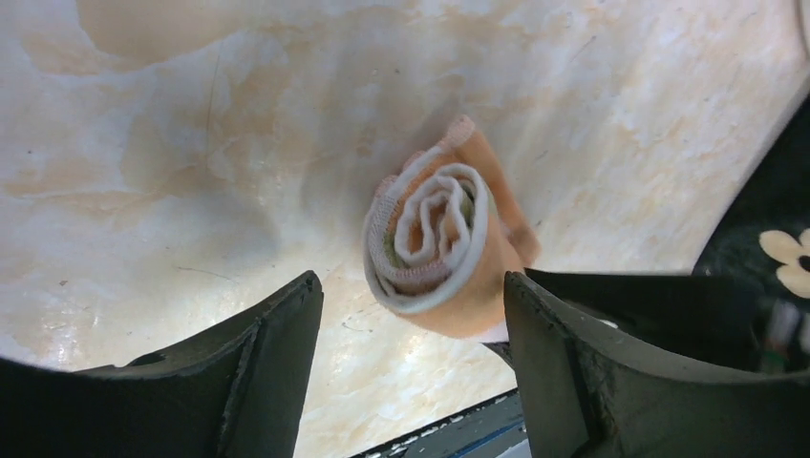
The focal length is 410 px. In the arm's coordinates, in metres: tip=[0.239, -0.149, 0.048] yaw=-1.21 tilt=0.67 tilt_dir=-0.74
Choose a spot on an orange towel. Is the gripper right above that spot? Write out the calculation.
Orange towel: at (448, 234)
Where the gripper would land: (411, 282)
Error right in the image ~ 0.015 m
Error up in the image ~ 0.017 m
Image right, in the arm's axes = (cos(yaw), sin(yaw)) = (cos(-1.21), sin(-1.21)) = (0.353, -0.936)
Image up, in the arm's axes = (-sin(yaw), cos(yaw)) = (0.936, 0.353)
Move = error right * image right + error up * image up = 0.015 * (0.353, -0.936) + 0.017 * (0.936, 0.353) = (0.021, -0.008) m
Goal = tip + move = (0.239, -0.149) + (0.021, -0.008) = (0.260, -0.157) m
Length of the move = sqrt(0.021**2 + (-0.008)**2) = 0.022 m
Lined up (within 0.02 m)? 0.022 >= 0.02, so no
